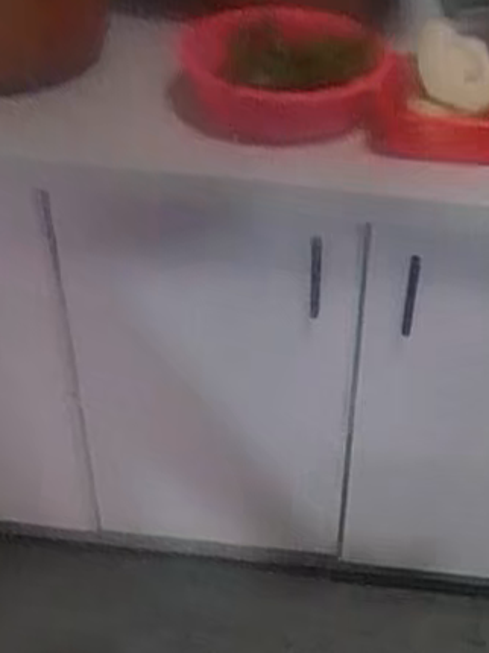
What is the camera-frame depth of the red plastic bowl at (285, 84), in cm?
116.3
